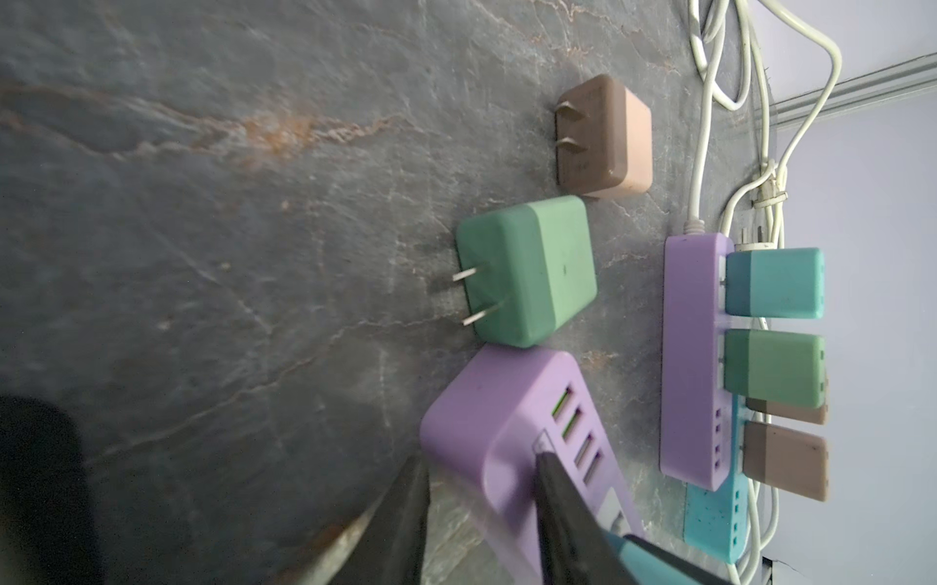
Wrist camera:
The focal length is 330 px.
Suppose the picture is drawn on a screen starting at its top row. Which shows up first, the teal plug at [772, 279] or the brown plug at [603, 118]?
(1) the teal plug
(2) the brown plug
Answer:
(2) the brown plug
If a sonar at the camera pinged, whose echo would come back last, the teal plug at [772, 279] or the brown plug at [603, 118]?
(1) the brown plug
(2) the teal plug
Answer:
(2) the teal plug
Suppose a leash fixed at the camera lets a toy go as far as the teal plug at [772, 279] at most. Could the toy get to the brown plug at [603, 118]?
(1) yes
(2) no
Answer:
(1) yes
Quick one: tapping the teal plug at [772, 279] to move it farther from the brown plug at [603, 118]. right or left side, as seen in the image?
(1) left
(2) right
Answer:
(1) left
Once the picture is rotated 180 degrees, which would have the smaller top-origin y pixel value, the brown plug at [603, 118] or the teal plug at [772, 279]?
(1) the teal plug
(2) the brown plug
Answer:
(1) the teal plug
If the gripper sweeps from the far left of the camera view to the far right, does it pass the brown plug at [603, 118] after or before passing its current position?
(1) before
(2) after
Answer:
(2) after
